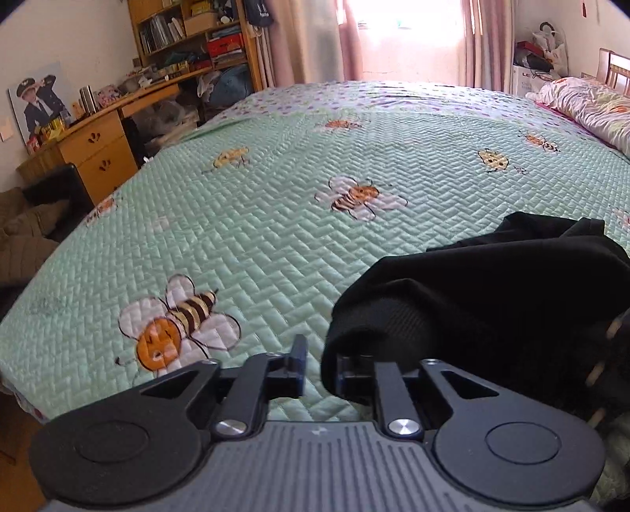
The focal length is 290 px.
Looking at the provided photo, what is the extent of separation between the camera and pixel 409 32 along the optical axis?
5.466 feet

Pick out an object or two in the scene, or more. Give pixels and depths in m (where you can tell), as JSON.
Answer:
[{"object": "bookshelf", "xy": [187, 39], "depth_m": 1.544}, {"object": "green bee-patterned bedspread", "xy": [276, 220], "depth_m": 0.400}, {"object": "black garment", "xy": [491, 291]}, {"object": "rumpled floral quilt", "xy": [582, 105]}]

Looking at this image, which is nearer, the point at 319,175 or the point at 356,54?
the point at 319,175

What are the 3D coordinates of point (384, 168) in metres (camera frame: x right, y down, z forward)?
(0.116, -0.182, 0.486)

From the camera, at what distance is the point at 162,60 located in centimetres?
164.7

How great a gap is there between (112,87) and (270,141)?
186.5 centimetres

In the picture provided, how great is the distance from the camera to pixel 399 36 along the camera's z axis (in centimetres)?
171.0

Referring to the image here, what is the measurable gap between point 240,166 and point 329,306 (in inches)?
16.37

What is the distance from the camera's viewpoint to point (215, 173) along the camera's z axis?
0.556 m

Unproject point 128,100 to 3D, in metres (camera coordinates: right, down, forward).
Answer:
(-1.001, -0.904, 1.105)

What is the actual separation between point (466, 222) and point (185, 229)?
409 millimetres

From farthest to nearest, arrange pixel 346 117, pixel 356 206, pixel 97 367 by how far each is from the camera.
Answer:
pixel 346 117
pixel 356 206
pixel 97 367

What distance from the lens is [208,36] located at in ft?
5.006

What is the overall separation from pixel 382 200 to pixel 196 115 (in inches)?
82.76

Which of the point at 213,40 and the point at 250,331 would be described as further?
the point at 213,40

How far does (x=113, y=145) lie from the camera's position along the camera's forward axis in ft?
3.585

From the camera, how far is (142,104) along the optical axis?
122.0 centimetres

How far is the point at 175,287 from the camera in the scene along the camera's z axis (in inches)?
12.78
